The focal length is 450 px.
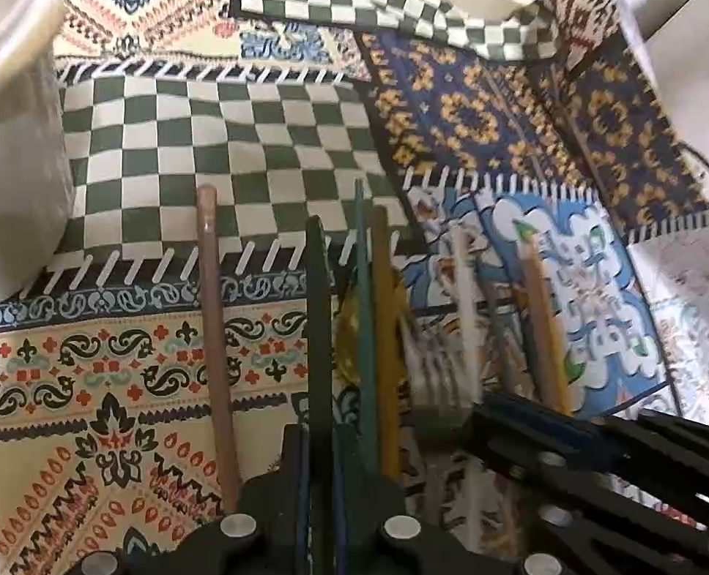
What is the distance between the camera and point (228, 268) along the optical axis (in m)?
0.156

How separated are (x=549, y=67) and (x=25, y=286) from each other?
35.8 centimetres

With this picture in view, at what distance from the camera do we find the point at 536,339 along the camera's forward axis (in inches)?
7.78

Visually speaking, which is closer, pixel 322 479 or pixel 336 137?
pixel 322 479

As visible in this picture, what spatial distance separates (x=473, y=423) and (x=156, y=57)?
0.213m

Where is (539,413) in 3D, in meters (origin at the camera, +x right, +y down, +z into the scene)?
(0.064, 0.042, 0.142)

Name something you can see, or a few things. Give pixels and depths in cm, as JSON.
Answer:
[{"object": "brown chopstick", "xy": [216, 352], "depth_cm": 14.1}, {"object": "dark chopstick", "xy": [317, 322], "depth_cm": 13.3}, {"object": "patterned cloth", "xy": [43, 382], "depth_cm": 11.6}]

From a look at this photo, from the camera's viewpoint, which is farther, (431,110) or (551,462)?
(431,110)

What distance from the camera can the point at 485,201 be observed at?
0.731ft

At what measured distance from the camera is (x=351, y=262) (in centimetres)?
17.4

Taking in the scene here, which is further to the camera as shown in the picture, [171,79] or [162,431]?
[171,79]

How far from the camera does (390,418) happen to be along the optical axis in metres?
0.137

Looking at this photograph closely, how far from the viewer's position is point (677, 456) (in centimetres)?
11.8

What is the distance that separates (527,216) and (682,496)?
163 millimetres

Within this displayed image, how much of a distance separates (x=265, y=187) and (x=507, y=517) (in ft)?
0.544

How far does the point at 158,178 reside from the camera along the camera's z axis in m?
0.159

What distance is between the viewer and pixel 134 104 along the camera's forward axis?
0.547ft

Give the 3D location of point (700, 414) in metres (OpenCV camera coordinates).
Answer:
(0.244, 0.081, 0.237)
